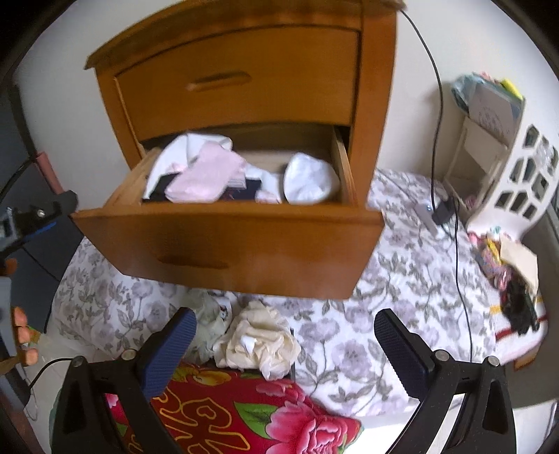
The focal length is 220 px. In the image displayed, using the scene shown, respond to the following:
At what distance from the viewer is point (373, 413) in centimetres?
25.5

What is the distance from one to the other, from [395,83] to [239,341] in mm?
739

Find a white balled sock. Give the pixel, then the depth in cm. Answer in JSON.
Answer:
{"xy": [309, 183], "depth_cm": 28.6}

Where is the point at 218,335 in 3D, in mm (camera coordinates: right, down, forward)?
(-103, 143, 313)

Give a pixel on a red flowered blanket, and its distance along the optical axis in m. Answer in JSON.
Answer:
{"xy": [245, 416], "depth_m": 0.162}

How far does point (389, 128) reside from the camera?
54.5 cm

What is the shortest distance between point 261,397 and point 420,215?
56.9 cm

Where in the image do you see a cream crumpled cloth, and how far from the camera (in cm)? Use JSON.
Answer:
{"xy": [260, 344], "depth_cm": 26.1}

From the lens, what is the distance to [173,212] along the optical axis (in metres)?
0.169

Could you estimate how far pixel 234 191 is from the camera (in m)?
0.280

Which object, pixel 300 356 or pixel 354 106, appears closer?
pixel 354 106

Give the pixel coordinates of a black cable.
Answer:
[436, 140]

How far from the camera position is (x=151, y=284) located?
42.4 centimetres

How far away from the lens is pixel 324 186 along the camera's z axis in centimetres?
27.5

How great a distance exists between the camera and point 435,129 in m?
0.506

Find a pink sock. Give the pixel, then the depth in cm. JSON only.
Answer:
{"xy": [206, 175], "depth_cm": 26.2}

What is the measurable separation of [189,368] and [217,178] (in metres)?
0.259

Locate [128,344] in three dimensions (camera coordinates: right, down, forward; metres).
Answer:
(-0.331, 0.212, 0.334)

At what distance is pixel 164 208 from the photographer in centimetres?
17.3

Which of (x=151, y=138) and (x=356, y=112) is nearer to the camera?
(x=356, y=112)

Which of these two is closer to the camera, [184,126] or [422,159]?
[184,126]

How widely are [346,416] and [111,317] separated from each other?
535 mm

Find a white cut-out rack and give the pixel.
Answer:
[521, 175]
